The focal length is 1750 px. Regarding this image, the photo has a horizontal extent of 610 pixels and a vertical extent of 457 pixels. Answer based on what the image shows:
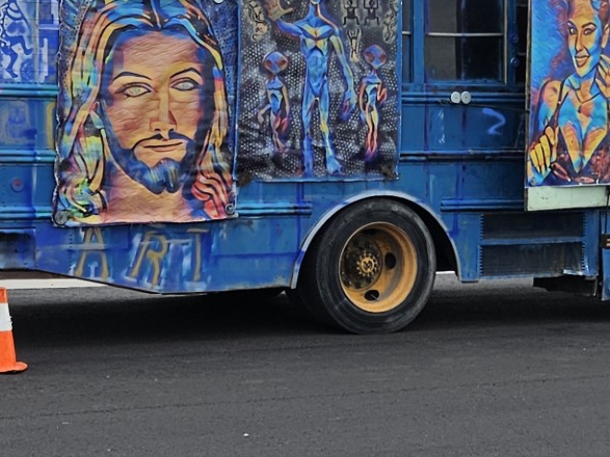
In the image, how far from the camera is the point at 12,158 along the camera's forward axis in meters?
10.6

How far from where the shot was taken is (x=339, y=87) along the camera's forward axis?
11.6m

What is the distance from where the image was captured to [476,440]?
8.52 metres

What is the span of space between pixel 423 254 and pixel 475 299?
231 centimetres

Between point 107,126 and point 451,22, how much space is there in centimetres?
267

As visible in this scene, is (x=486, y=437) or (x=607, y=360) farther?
(x=607, y=360)

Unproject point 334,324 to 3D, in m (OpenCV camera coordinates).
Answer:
(0.20, 0.65, 11.85)

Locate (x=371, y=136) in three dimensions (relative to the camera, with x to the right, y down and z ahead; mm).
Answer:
(448, -620, 11721)

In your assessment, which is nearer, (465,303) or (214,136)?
(214,136)

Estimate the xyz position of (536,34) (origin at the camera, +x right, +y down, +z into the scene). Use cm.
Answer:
(161, -135, 1209)

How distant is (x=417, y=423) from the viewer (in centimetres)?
893

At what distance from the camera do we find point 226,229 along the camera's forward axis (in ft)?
37.3

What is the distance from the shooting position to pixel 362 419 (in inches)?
354

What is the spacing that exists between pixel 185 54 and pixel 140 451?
363cm

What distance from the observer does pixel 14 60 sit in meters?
10.6

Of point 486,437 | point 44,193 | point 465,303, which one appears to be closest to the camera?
point 486,437

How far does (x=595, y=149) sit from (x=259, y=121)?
8.53 feet

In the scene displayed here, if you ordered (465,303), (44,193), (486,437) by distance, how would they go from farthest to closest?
1. (465,303)
2. (44,193)
3. (486,437)

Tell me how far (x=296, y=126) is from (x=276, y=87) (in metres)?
0.29

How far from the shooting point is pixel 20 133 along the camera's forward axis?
1064 cm

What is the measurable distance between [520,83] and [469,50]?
0.46m

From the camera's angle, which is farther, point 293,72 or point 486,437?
point 293,72

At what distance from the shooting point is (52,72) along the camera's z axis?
10.7 metres
